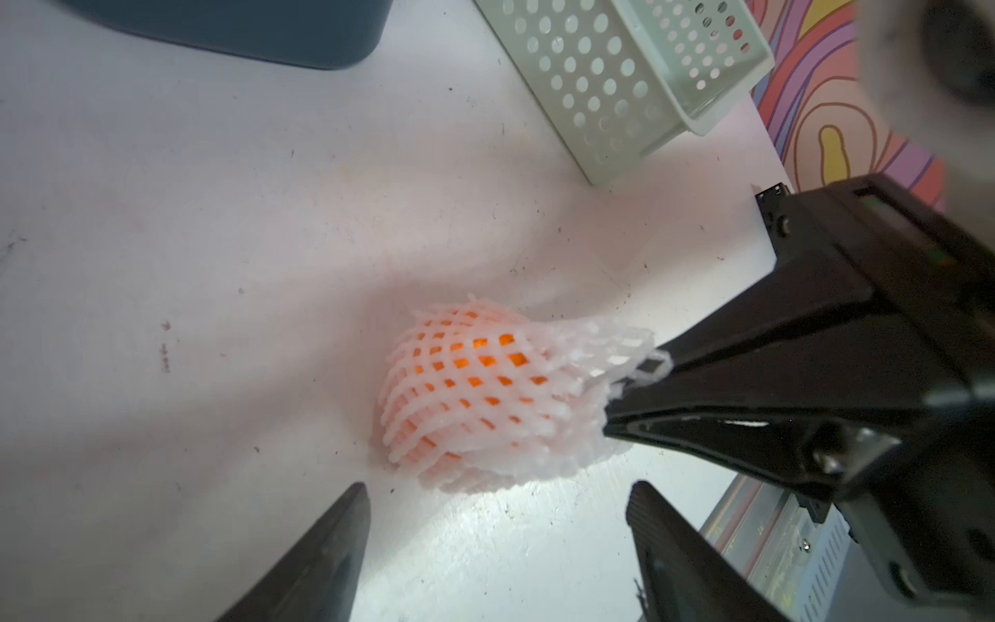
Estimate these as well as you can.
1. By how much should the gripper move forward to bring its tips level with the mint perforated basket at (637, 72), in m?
0.179
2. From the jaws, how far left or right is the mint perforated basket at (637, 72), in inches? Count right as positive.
3.2
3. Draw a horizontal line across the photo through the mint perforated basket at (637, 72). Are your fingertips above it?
no
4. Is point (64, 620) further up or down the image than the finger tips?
down
